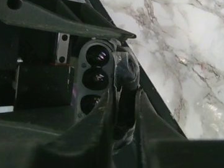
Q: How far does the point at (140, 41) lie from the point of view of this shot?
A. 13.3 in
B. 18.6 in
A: B.
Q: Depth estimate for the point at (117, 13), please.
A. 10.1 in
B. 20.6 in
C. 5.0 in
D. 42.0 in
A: B.
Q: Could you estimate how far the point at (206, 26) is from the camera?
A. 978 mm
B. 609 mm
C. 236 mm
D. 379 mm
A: D.
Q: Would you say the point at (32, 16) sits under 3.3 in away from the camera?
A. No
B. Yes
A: A.
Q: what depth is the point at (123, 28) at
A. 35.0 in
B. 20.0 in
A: B.
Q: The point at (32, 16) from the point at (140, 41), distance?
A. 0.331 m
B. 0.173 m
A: A.
